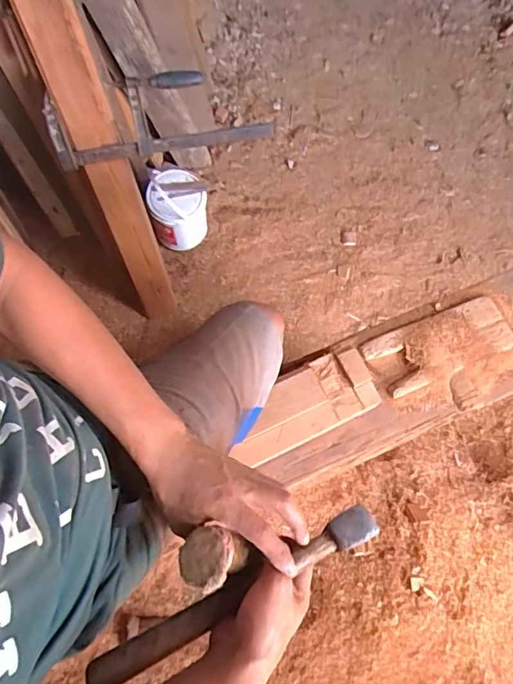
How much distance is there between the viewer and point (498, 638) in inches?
39.09

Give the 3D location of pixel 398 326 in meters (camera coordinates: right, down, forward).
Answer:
(0.246, -0.026, 0.860)

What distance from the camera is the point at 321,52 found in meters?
2.074

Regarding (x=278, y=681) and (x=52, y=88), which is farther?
(x=52, y=88)

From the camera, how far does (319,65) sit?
203.6 centimetres

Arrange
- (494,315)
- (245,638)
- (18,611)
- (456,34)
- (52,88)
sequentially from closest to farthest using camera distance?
(18,611)
(245,638)
(494,315)
(52,88)
(456,34)

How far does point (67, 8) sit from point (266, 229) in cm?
88.4

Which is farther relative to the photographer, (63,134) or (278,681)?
(63,134)

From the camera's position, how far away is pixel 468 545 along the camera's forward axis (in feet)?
3.615

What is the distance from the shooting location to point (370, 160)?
1.886 metres

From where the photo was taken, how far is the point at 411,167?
1.866 meters

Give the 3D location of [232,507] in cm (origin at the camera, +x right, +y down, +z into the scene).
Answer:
(-2.3, 15.5, 46.5)

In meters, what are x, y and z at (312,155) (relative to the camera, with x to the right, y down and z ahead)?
(0.208, -0.687, 1.835)

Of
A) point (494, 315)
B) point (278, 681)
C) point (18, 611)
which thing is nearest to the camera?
point (18, 611)

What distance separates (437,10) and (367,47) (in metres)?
0.479

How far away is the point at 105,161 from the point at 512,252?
139.8cm

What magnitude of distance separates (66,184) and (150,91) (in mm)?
409

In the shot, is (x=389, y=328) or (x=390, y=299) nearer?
(x=389, y=328)

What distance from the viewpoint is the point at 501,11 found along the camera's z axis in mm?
2157

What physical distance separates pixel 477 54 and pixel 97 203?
6.500 feet

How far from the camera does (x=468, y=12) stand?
88.63 inches

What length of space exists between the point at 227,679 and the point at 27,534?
22.5 centimetres

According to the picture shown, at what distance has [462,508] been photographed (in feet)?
3.870
